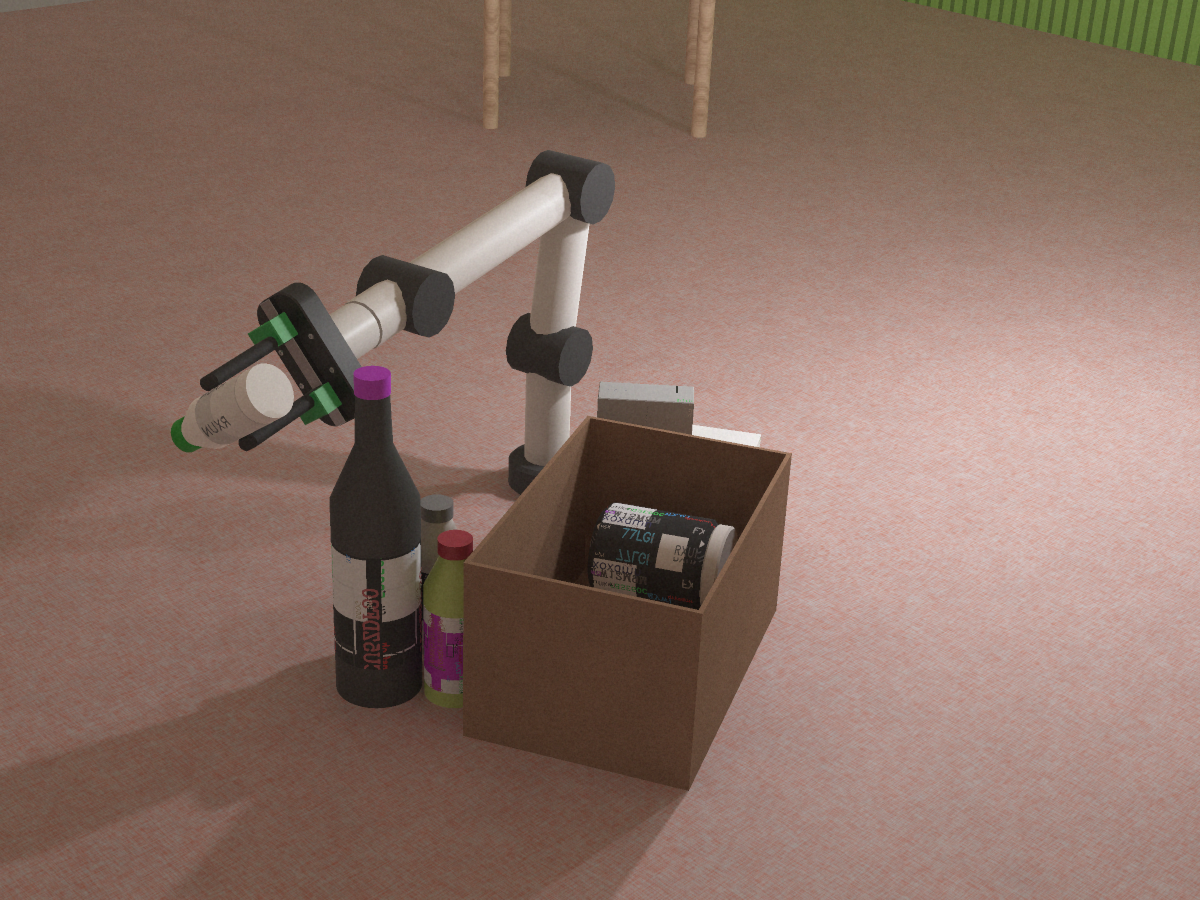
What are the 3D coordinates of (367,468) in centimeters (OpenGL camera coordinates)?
(-19.0, -1.5, -138.7)

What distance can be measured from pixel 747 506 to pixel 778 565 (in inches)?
2.52

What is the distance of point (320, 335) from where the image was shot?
1456 mm

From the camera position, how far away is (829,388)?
83.26 inches

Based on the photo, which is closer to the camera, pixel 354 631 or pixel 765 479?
pixel 354 631

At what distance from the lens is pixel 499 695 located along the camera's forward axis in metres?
1.41

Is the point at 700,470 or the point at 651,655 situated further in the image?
the point at 700,470

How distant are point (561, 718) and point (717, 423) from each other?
68.4 centimetres

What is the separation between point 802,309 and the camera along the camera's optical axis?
235.0 centimetres

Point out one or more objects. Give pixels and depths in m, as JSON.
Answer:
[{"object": "jar", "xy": [658, 554], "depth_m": 1.530}]

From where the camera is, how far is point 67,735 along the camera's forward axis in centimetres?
142.1

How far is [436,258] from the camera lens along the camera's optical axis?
5.222 ft

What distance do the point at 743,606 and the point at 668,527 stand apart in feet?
0.37

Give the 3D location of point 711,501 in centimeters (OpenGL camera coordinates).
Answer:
(10.6, -4.9, -161.1)

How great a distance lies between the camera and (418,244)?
99.39 inches

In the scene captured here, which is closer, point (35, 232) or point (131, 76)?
point (35, 232)

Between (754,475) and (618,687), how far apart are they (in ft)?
0.99

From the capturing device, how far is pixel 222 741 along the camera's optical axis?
4.666ft
